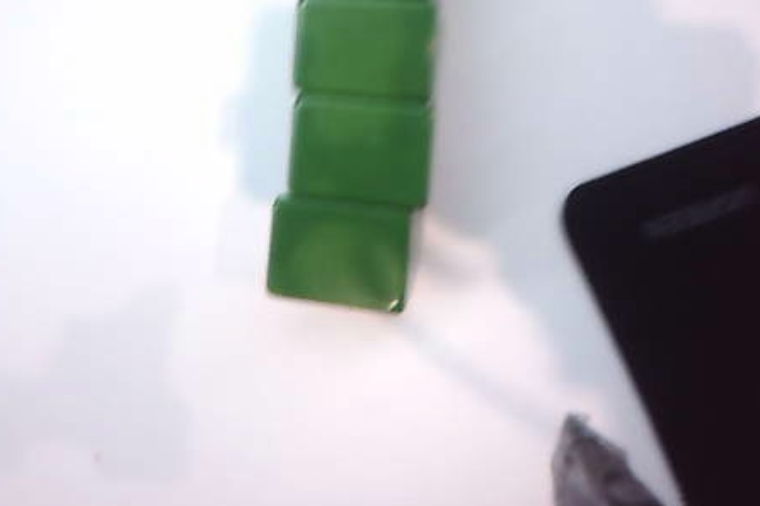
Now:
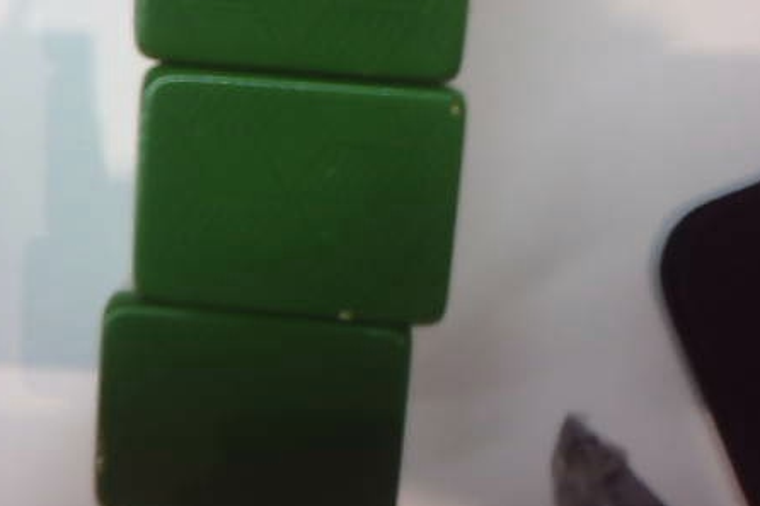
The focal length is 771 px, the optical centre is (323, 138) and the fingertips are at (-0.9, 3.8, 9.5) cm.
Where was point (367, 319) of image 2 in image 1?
[390, 203]
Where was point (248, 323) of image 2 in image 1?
[337, 205]
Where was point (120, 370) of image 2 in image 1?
[279, 229]
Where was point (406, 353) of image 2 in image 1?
[409, 220]
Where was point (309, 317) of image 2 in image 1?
[364, 202]
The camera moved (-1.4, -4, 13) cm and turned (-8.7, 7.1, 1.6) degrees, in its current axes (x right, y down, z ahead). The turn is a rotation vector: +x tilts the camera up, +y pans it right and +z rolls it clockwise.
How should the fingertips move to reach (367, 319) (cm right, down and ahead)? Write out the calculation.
Same point in image 1: (390, 203)
Lens distortion: small
Corrected for the turn = (390, 203) rotated by (8.7, -7.1, -1.6) degrees = (294, 85)
Shift in y = 85 - 319 = -234 px
Pixels from centre = 85 - 138 = -53 px
Depth = (focal length · move down - pixels from centre · move ahead) / shift = (771 · (-4) - (-53) · 13) / (-234) = (-3084 - (-689)) / (-234) = -2395 / (-234) = 10.2 cm
Right of the camera = (x - centre x) · depth / focal length = (367 - 323) · 10.2 / 771 = 0.6 cm
Down from the camera = (y - centre y) · depth / focal length = (319 - 138) · 10.2 / 771 = 2.4 cm
From the fingertips = (right, down, depth) - fingertips = (0.6, 2.4, 10.2) - (-0.9, 3.8, 9.5) = (1.5, -1.4, 0.7) cm
Would the fingertips close on that exact spot? maybe
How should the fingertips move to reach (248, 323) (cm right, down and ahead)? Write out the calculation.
Same point in image 1: (337, 205)
Lens distortion: small
Corrected for the turn = (337, 205) rotated by (8.7, -7.1, -1.6) degrees = (241, 89)
Shift in y = 89 - 323 = -234 px
Pixels from centre = 89 - 138 = -49 px
Depth = (focal length · move down - pixels from centre · move ahead) / shift = (771 · (-4) - (-49) · 13) / (-234) = (-3084 - (-637)) / (-234) = -2447 / (-234) = 10.5 cm
Right of the camera = (x - centre x) · depth / focal length = (248 - 323) · 10.5 / 771 = -1.0 cm
Down from the camera = (y - centre y) · depth / focal length = (323 - 138) · 10.5 / 771 = 2.5 cm
From the fingertips = (right, down, depth) - fingertips = (-1.0, 2.5, 10.5) - (-0.9, 3.8, 9.5) = (-0.1, -1.3, 1.0) cm
Would the fingertips close on that exact spot? maybe
